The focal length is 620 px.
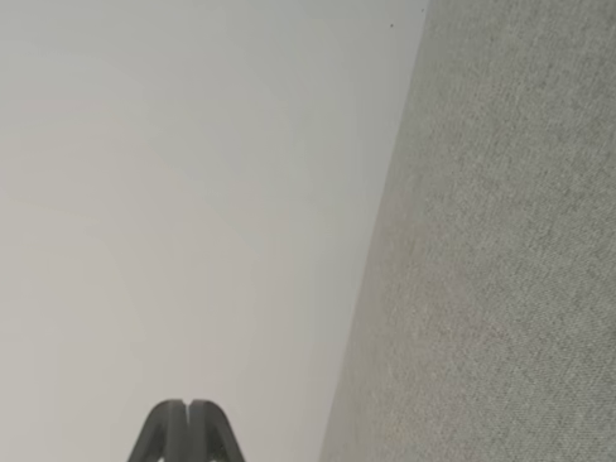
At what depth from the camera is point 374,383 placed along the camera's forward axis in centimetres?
37.1

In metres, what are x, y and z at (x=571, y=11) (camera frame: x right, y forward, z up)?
(0.080, 0.221, 0.067)

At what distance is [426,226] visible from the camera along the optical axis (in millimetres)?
314

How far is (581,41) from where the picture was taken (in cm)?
21.4

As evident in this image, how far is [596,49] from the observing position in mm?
206

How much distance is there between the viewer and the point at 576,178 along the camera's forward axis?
0.209 metres

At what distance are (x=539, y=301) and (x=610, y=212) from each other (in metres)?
0.040

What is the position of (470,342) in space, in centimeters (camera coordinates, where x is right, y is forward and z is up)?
(6.3, 26.0, -4.5)

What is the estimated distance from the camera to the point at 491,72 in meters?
0.268

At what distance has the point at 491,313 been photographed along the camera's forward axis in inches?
9.73

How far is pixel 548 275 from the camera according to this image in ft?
0.713

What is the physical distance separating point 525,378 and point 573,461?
0.033 metres

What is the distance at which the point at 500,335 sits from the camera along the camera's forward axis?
241 millimetres

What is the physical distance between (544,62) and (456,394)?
0.129 meters

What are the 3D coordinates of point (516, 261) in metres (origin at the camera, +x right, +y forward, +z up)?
(0.071, 0.235, -0.012)

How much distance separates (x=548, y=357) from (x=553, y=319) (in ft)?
0.040
